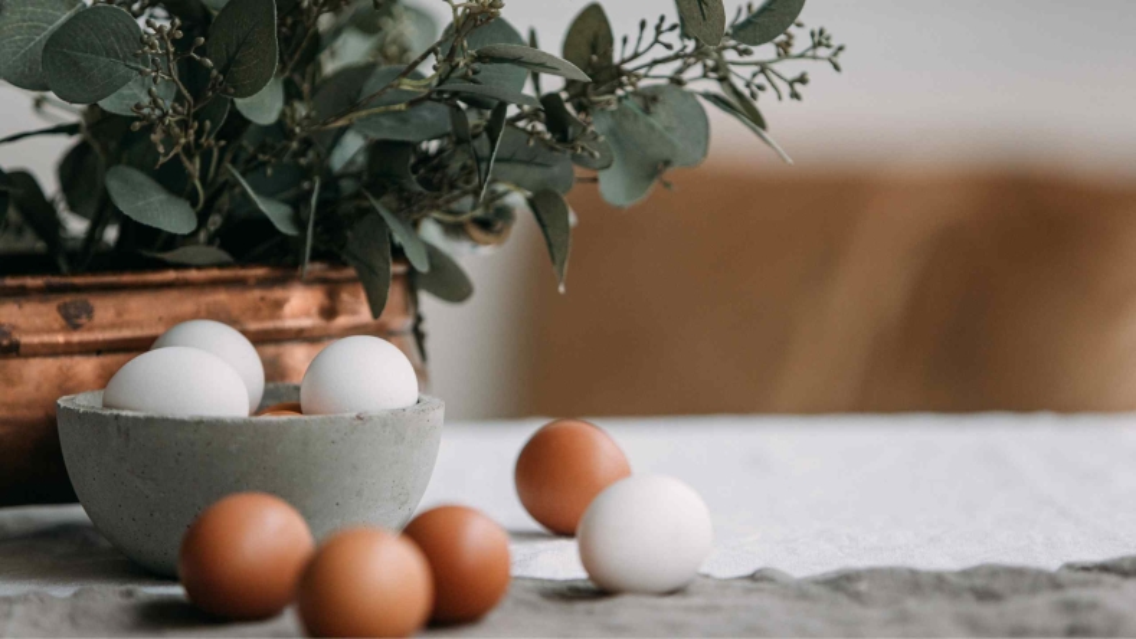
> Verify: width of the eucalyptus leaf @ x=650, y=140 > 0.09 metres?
no
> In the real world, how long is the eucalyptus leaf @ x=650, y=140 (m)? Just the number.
0.057
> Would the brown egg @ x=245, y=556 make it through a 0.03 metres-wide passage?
no
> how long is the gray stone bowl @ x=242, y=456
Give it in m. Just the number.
0.127
